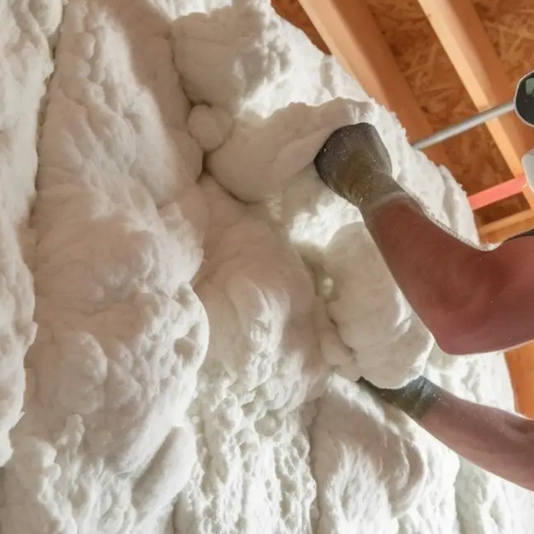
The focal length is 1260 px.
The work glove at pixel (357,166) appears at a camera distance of 168 centimetres.
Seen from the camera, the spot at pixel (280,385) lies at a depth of 167 centimetres.
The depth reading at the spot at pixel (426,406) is 189 centimetres.
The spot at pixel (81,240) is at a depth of 144 centimetres.
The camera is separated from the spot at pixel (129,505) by 143 centimetres.
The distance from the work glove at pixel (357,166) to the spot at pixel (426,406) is 42 centimetres.
